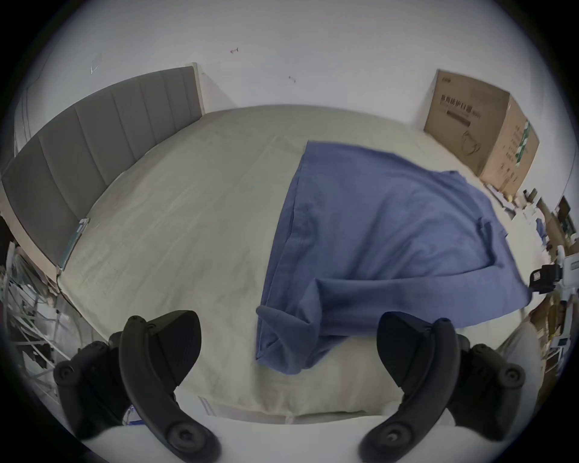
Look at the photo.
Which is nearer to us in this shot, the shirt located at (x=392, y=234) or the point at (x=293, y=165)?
The shirt located at (x=392, y=234).
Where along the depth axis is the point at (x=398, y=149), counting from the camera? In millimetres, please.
432 mm.
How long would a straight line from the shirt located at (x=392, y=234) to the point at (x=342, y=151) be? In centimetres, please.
24.6 cm.
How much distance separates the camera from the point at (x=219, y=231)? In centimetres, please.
21.9 cm.
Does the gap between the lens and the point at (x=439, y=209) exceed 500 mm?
No.
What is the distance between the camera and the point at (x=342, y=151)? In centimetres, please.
35.9 cm.
